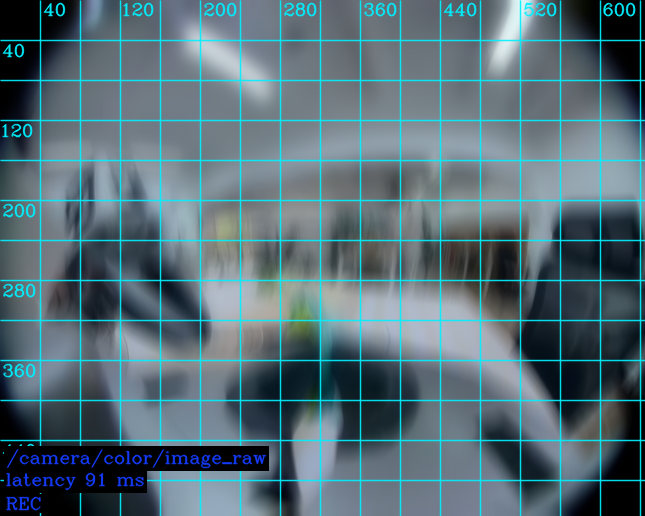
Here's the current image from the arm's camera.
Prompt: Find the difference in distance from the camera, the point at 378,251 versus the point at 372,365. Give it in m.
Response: About 1.95 metres

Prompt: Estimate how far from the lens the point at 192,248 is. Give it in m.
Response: About 4.37 metres

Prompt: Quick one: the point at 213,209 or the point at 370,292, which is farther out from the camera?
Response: The point at 213,209

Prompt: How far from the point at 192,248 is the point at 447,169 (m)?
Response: About 8.48 metres

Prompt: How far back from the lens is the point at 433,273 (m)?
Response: About 3.50 metres

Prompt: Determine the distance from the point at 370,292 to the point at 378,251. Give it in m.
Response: About 1.53 metres

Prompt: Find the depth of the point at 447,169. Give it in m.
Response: About 3.18 metres

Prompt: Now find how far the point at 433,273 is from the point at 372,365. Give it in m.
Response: About 4.44 metres

